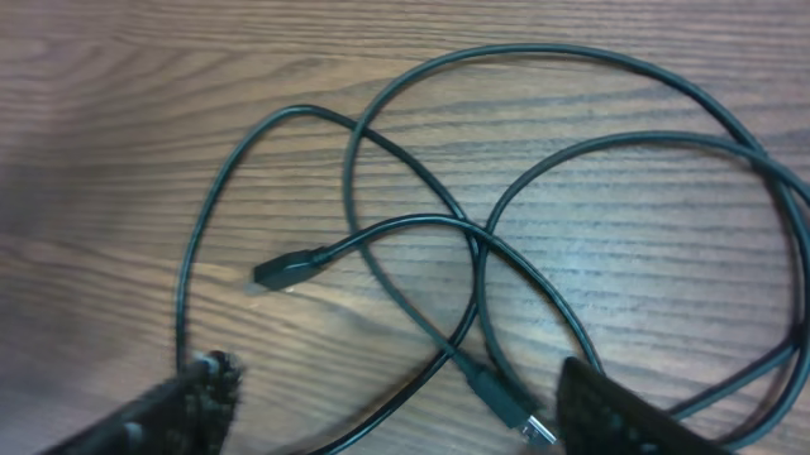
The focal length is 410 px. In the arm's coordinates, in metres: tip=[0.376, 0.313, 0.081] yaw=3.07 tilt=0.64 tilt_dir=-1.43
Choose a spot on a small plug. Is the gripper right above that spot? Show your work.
Small plug: pixel (294, 267)
Going straight down, the gripper lands at: (432, 343)
Gap right in the picture ≈ -0.062 m
Gap up in the picture ≈ 0.033 m
Picture right, in the arm's axes = (cos(yaw), sin(yaw)) = (cos(3.07), sin(3.07)) = (-0.997, 0.072)
Picture up, in the arm's axes = (-sin(yaw), cos(yaw)) = (-0.072, -0.997)
Move = gap right × picture right + gap up × picture up = -0.062 × (-0.997, 0.072) + 0.033 × (-0.072, -0.997) = (0.059, -0.037) m
Goal = tip + move = (0.376, 0.313) + (0.059, -0.037) = (0.435, 0.276) m
Length of the move = √(0.059² + (-0.037)²) = 0.070 m
Lined up (within 0.02 m)? 0.070 ≥ 0.02, so no
